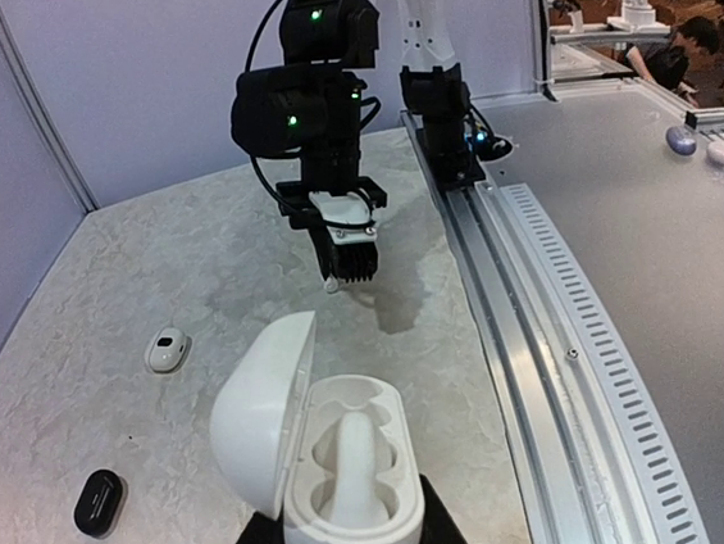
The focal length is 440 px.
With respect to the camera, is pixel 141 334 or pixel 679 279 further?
pixel 141 334

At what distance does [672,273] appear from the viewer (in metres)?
0.384

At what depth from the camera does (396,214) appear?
0.560 meters

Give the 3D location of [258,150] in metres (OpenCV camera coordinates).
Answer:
(-0.081, -0.095, 0.328)

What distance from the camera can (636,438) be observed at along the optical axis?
0.911 feet

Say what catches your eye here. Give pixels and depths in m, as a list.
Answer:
- case [350,475]: 0.070 m
- loose white earbud [167,348]: 0.430 m

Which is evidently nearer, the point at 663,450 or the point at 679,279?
the point at 663,450

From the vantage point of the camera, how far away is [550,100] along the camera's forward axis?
742mm

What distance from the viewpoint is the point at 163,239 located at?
2.139 ft

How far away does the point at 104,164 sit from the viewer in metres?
0.828

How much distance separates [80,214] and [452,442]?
0.931 m

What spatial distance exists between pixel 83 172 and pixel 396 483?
1025 mm

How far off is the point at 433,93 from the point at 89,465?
598mm

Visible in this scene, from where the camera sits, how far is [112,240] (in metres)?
0.697

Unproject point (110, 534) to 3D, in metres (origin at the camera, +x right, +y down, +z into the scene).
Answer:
(-0.223, 0.236, 0.297)

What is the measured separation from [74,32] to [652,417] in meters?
1.041

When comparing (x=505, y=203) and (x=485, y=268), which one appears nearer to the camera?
(x=485, y=268)

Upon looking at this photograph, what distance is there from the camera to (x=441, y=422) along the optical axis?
0.335 meters
